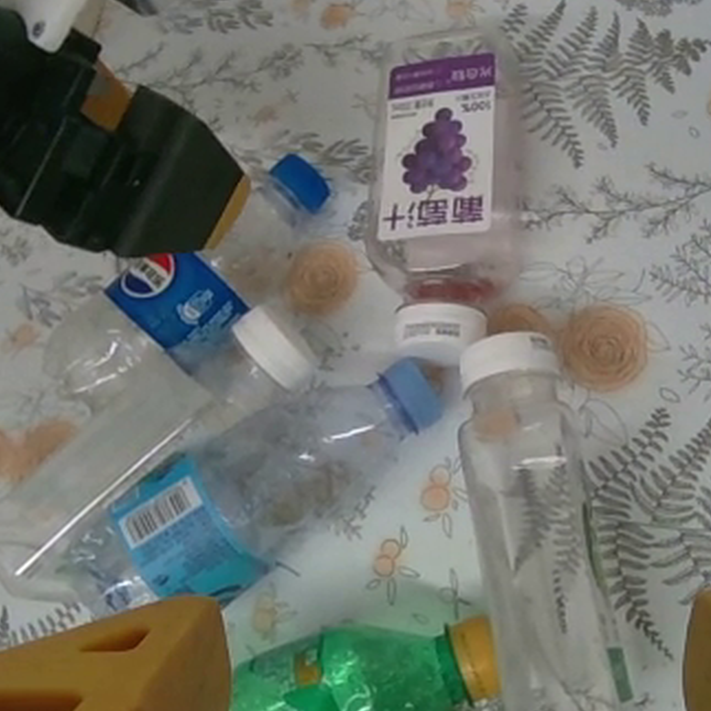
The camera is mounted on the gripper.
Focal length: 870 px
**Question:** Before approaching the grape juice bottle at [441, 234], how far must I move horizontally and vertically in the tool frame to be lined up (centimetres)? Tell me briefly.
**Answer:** Go 0.5 cm left and 6.1 cm down.

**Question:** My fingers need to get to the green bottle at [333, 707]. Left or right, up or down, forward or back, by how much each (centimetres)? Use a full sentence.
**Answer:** The move that takes the tool tip to the green bottle at [333, 707], in its own frame, is 4.3 cm left, 19.1 cm down and 14.9 cm forward.

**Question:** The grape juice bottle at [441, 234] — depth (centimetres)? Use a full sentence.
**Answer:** The estimated depth of the grape juice bottle at [441, 234] from the camera is 37.7 cm.

